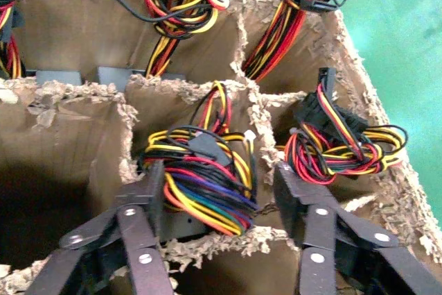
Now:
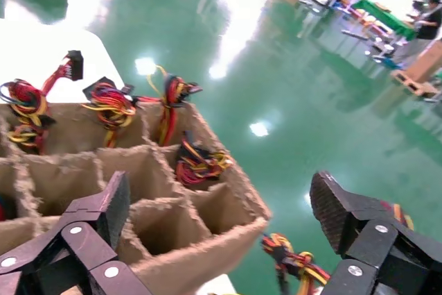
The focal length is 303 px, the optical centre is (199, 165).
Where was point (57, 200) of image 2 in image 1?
[42, 165]
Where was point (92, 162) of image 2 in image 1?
[114, 109]
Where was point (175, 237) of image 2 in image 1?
[253, 282]
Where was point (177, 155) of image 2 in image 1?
[289, 114]
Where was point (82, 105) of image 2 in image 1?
out of view
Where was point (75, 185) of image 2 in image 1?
[77, 146]
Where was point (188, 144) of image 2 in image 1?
[328, 104]
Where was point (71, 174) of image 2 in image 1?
[65, 127]
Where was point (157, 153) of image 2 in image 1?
[257, 110]
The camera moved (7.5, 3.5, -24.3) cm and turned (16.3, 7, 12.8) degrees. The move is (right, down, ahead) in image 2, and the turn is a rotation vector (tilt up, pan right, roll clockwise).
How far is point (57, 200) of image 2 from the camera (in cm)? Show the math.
In image 1: (42, 165)
Lens distortion: small
Without the rotation = (42, 165) rotated by (-16.3, -7, -12.8) degrees = (-5, 302)
Parallax in y = 302 - 200 = 102 px
Pixels from centre = 302 - 165 = 137 px
Depth = (focal length * move down - pixels from centre * move ahead) / parallax = (303 * 3.5 - 137 * (-24.3)) / 102 = (1060.5 - (-3329.1)) / 102 = 4389.6 / 102 = 43.0 cm
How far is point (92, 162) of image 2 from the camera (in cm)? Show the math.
In image 1: (114, 109)
Lens distortion: small
Without the rotation = (114, 109) rotated by (-16.3, -7, -12.8) degrees = (72, 220)
Parallax in y = 220 - 162 = 58 px
Pixels from centre = 220 - 165 = 55 px
Depth = (focal length * move down - pixels from centre * move ahead) / parallax = (303 * 3.5 - 55 * (-24.3)) / 58 = (1060.5 - (-1336.5)) / 58 = 2397 / 58 = 41.3 cm
